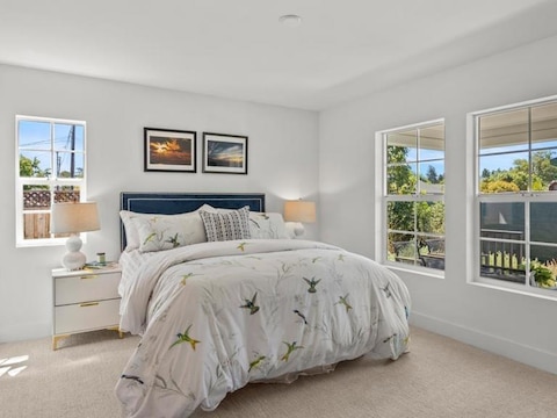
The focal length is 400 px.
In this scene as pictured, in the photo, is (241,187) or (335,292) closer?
(335,292)

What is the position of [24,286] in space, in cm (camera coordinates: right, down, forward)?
(-227, 69, 357)

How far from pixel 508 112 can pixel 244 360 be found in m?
2.87

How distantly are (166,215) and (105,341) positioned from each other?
1.28 m

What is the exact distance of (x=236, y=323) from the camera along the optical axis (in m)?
2.37

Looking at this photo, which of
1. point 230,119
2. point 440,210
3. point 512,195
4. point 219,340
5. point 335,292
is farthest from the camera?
point 230,119

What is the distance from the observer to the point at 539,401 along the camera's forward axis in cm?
244

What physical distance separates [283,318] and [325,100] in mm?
3007

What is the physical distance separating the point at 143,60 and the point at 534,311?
12.2 ft

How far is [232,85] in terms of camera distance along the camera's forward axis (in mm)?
4125

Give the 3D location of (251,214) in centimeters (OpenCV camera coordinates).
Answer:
(-28, 5, 410)

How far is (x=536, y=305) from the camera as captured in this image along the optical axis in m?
3.00

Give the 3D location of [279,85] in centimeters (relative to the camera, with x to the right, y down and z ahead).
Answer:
(1, -128, 414)

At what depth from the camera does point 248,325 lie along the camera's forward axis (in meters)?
2.43

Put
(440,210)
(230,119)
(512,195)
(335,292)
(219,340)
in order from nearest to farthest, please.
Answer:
(219,340)
(335,292)
(512,195)
(440,210)
(230,119)

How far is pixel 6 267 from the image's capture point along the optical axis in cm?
351

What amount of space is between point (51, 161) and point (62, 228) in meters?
0.79

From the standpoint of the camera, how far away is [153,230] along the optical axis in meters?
3.54

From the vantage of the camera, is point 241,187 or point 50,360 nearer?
point 50,360

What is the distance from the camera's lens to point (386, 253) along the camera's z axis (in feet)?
14.5

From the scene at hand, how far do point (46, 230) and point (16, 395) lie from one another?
1646mm

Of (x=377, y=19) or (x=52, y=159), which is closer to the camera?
(x=377, y=19)

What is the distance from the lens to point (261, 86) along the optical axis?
418 centimetres
